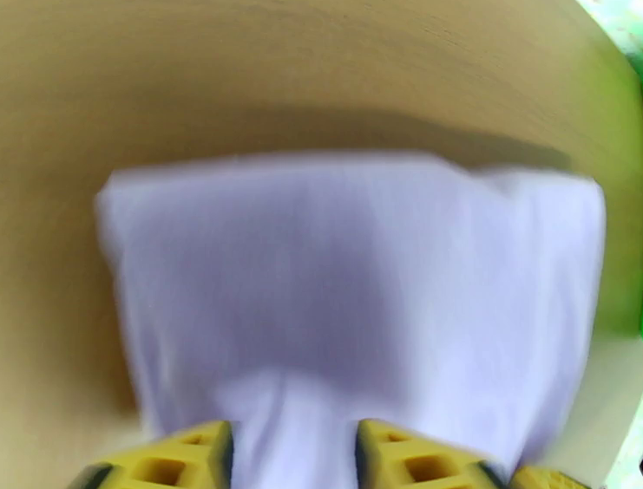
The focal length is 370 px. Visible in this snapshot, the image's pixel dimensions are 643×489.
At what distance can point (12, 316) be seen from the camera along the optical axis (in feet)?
0.24

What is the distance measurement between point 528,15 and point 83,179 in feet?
0.71

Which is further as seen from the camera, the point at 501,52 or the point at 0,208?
the point at 501,52

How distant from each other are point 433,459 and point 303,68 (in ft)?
0.35

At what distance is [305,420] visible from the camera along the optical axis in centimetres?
9.6

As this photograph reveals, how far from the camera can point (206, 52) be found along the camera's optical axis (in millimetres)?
88

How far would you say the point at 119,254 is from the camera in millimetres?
85

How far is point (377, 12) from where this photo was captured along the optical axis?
0.11 meters

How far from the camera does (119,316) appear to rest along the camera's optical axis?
0.284 feet

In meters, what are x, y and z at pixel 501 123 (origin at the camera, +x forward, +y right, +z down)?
(0.132, 0.076, -0.051)

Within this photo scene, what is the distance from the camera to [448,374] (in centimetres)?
11.2

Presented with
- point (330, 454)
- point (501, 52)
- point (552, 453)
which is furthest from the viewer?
point (552, 453)

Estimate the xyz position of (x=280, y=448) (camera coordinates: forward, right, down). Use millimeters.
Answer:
(94, -11, 60)

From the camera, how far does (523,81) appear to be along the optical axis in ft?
0.45

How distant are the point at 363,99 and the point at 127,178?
2.87 inches

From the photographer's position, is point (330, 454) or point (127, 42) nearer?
point (127, 42)

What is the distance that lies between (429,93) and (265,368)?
10.4 cm
